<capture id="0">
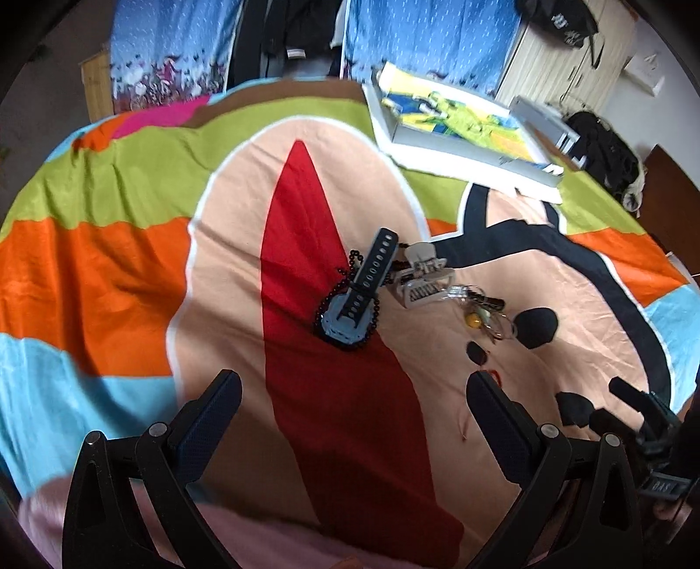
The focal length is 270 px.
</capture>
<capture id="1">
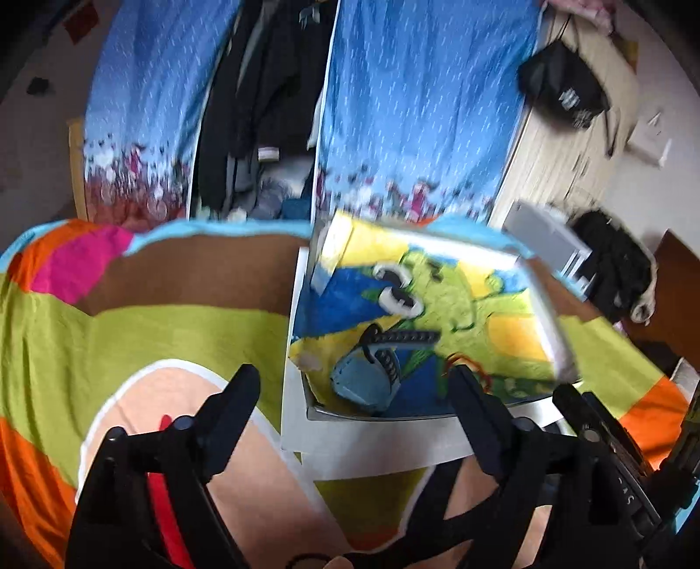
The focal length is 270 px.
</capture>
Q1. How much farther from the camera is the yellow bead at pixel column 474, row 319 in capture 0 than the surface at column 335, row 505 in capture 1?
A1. 11.2 cm

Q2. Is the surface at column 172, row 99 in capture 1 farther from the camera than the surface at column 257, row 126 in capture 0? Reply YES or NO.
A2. YES

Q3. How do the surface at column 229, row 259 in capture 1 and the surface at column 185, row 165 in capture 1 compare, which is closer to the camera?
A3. the surface at column 229, row 259 in capture 1

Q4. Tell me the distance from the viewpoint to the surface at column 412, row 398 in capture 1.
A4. about 23.4 cm

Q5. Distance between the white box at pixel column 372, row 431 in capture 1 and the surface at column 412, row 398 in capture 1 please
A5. about 5.0 cm

